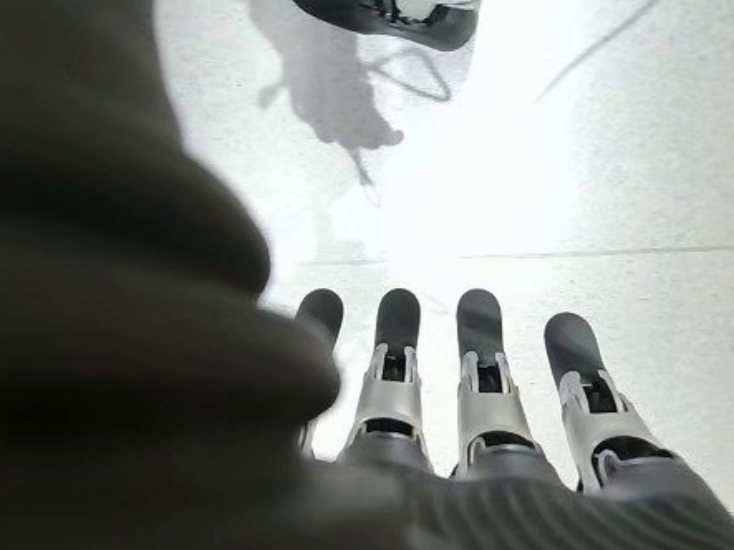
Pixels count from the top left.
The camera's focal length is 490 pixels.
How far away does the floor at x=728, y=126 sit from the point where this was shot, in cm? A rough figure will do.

46 cm

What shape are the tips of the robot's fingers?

Rounded

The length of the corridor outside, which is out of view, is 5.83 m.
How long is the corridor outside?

The corridor outside is 5.83 m long.

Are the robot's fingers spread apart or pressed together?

Spread apart

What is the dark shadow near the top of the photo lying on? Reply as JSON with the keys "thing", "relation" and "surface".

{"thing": "shadow", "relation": "on", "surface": "pale floor"}

